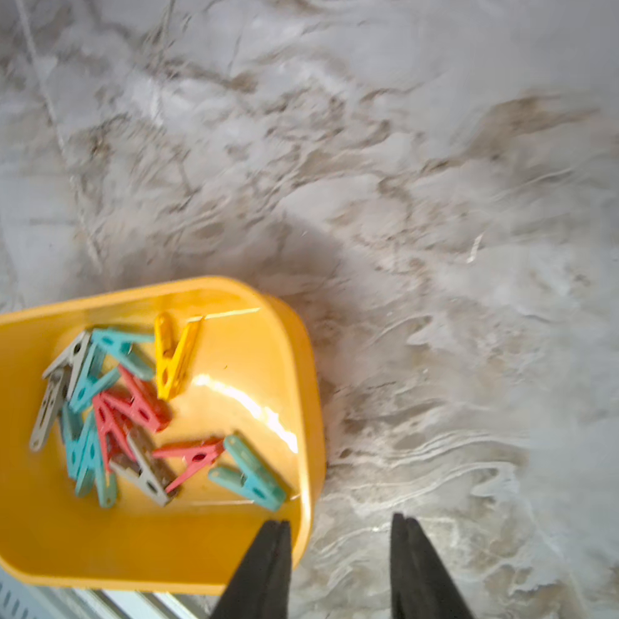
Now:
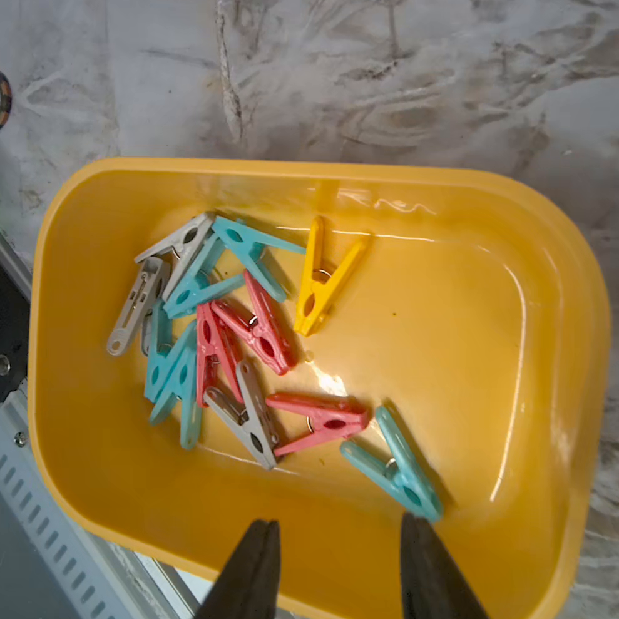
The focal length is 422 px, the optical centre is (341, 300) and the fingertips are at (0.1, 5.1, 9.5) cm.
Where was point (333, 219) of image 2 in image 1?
[173, 312]
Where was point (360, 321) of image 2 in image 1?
[205, 378]
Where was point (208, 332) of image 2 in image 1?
[102, 415]
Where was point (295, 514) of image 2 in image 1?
[187, 530]
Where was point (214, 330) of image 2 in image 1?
[107, 412]
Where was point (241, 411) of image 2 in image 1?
[138, 467]
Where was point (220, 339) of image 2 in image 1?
[113, 418]
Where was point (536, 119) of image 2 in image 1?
[281, 216]
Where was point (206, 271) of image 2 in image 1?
[95, 370]
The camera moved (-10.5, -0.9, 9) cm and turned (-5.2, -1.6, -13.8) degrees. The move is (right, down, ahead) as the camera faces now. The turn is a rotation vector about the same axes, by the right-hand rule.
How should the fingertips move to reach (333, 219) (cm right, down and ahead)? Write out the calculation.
Same point in image 1: (173, 312)
Lens distortion: small
With the camera's turn undone = (173, 312) rotated by (5.2, 1.6, 13.8) degrees = (192, 235)
Disparity in x = 192 - 333 = -141 px
Pixels from centre = 192 - 341 = -149 px
Depth = (focal length * move right - pixels from centre * move ahead) / disparity = (422 * (-10.5) - (-149) * 9) / (-141) = (-4431 - (-1341)) / (-141) = -3090 / (-141) = 21.9 cm
Right of the camera ≈ -0.4 cm
Down from the camera ≈ -3.9 cm
From the fingertips = (right, down, depth) - fingertips = (-0.4, -3.9, 21.9) - (0.1, 5.1, 9.5) = (-0.5, -9.0, 12.4) cm
Would the fingertips close on that exact spot? no
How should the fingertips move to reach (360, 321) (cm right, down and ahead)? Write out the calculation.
Same point in image 1: (205, 378)
Lens distortion: small
With the camera's turn undone = (205, 378) rotated by (5.2, 1.6, 13.8) degrees = (209, 306)
Disparity in x = 209 - 360 = -151 px
Pixels from centre = 209 - 341 = -132 px
Depth = (focal length * move right - pixels from centre * move ahead) / disparity = (422 * (-10.5) - (-132) * 9) / (-151) = (-4431 - (-1188)) / (-151) = -3243 / (-151) = 21.5 cm
Right of the camera = (x - centre x) * depth / focal length = (360 - 341) * 21.5 / 422 = 1.0 cm
Down from the camera = (y - centre y) * depth / focal length = (321 - 300) * 21.5 / 422 = 1.1 cm
From the fingertips = (right, down, depth) - fingertips = (1.0, 1.1, 21.5) - (0.1, 5.1, 9.5) = (0.9, -4.0, 12.0) cm
Would the fingertips close on that exact spot? no
